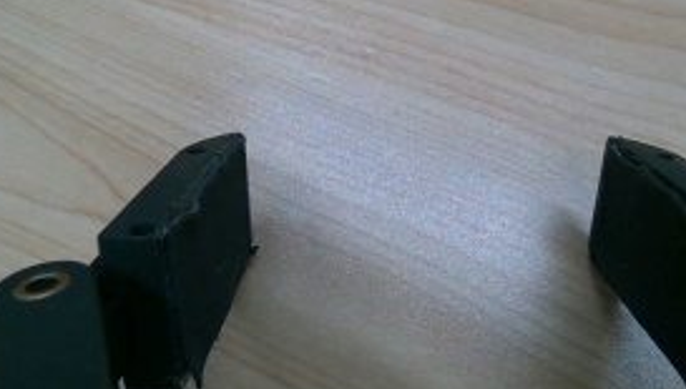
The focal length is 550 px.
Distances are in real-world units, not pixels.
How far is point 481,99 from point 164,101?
0.070m

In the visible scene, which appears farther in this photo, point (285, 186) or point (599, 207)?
point (285, 186)

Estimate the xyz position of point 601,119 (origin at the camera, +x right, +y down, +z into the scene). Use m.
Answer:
(0.056, -0.016, 0.114)

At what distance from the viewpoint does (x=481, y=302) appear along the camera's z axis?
99 millimetres

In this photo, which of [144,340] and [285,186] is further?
[285,186]

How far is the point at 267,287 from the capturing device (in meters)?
0.103

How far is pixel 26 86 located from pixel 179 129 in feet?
0.127

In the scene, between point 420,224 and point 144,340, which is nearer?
point 144,340

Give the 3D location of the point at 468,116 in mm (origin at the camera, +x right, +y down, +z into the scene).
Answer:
(27, -17, 116)

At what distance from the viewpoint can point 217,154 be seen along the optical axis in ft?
0.275

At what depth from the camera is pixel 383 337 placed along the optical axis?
0.322 ft

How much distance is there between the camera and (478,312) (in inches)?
3.89

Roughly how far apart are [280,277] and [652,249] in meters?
0.063

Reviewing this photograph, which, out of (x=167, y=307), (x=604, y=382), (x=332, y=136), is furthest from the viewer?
(x=332, y=136)

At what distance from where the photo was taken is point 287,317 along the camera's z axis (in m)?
0.101

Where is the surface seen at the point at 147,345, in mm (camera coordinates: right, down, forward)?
(-24, 18, 69)

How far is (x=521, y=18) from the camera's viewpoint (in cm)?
12.7

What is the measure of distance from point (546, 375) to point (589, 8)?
8.7 centimetres

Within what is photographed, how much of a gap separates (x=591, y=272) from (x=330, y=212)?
0.051 meters

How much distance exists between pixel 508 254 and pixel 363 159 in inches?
1.36

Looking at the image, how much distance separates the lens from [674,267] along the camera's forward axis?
70 mm

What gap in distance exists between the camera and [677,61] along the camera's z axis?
0.120m

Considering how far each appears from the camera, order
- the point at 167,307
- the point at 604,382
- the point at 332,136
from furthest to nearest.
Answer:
1. the point at 332,136
2. the point at 604,382
3. the point at 167,307
